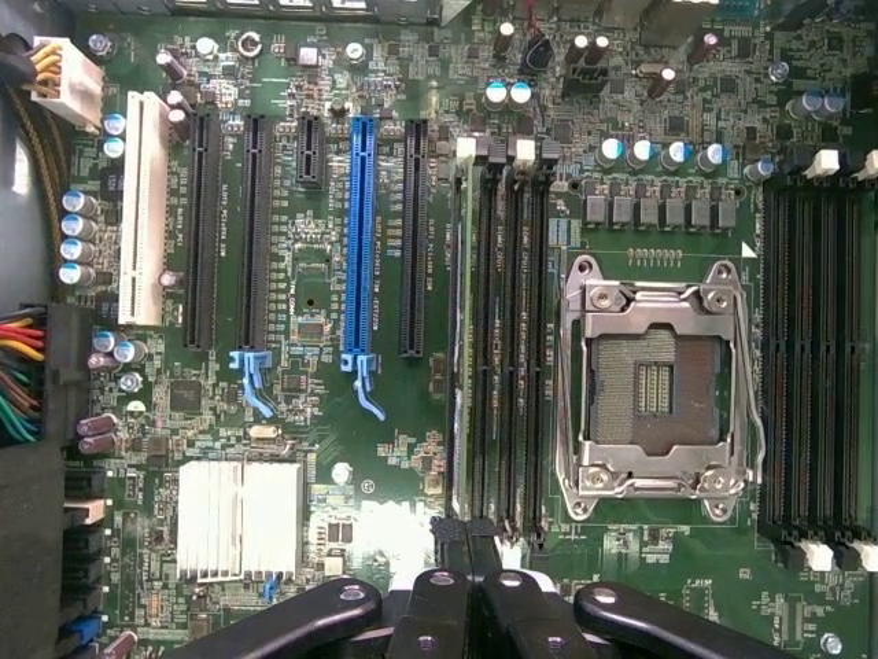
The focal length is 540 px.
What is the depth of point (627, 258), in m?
0.215
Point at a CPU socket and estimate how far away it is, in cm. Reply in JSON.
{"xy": [656, 397], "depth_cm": 21.1}
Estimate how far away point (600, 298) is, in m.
0.210
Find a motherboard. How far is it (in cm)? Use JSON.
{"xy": [523, 267], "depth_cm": 21.2}
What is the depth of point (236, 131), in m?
0.213
